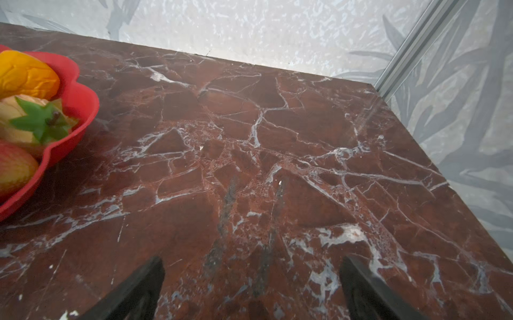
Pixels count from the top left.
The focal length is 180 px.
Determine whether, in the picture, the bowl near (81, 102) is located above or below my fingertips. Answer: In the picture, the bowl near (81, 102) is above the fingertips.
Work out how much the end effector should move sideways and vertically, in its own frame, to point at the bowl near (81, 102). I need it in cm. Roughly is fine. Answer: It's 16cm left and 6cm up in the gripper's frame.
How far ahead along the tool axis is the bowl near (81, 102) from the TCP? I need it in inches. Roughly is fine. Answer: Estimated 5in.
